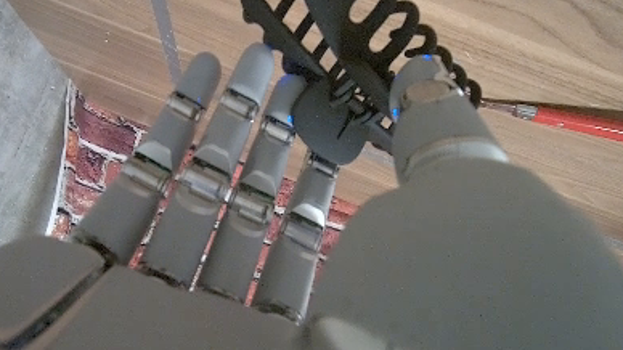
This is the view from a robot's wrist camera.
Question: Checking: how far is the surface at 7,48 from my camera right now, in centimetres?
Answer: 42.0 cm

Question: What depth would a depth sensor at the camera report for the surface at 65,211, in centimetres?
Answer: 61.6 cm

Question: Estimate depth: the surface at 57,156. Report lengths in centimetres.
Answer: 59.8 cm

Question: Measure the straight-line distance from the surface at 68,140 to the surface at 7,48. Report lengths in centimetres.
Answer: 20.8 cm

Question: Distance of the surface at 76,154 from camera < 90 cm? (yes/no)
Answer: yes

